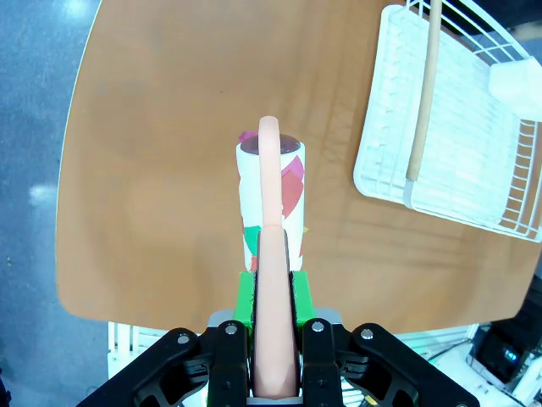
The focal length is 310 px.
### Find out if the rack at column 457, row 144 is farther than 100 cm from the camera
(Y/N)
N.

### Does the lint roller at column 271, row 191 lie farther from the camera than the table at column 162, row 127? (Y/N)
N.

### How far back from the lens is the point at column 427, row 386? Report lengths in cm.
Around 7.3 cm.

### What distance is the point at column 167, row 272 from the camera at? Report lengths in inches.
Around 15.7 in.

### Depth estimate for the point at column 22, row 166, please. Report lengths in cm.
Around 102.6 cm.

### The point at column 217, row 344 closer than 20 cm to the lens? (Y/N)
Y.

